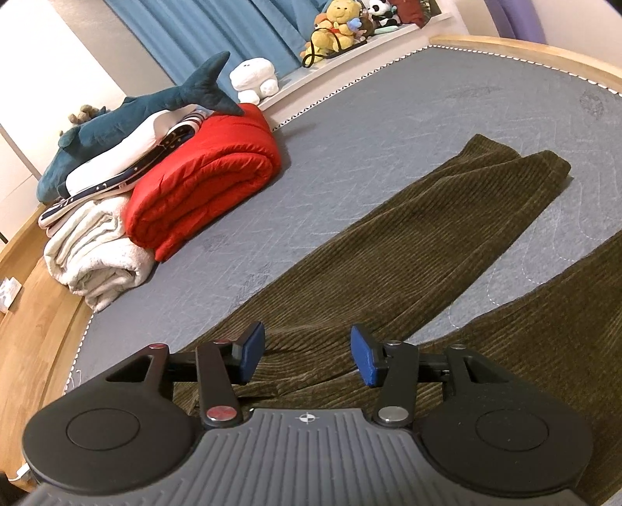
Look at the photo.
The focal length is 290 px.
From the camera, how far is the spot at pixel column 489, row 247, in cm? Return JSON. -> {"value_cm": 29.9}
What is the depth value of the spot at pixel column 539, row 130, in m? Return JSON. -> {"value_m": 0.363}
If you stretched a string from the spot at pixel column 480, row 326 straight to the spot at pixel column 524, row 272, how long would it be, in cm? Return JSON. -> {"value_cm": 9.9}
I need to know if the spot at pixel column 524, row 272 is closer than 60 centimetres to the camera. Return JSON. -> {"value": true}
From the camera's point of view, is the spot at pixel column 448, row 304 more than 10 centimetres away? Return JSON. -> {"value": true}
